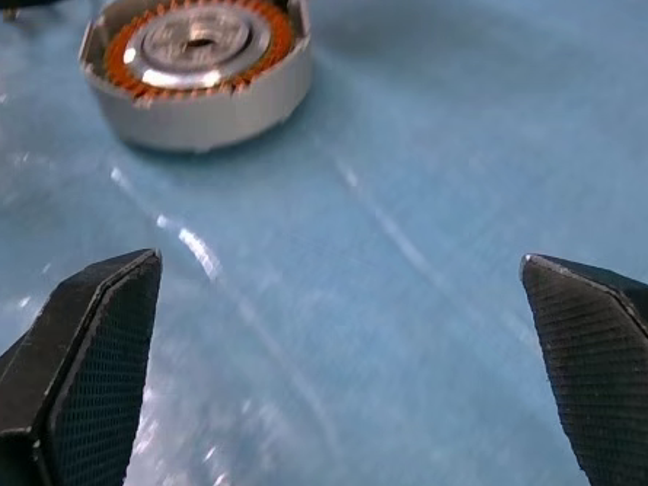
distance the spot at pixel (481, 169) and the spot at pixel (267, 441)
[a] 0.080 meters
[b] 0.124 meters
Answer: b
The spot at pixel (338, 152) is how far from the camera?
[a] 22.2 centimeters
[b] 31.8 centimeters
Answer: a
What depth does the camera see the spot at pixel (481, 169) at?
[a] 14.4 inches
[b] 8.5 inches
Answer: b
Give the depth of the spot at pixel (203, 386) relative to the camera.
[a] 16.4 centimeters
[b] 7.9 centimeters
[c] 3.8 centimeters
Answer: a
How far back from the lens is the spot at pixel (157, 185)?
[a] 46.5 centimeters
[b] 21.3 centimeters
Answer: b
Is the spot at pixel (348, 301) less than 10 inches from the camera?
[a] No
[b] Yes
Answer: b
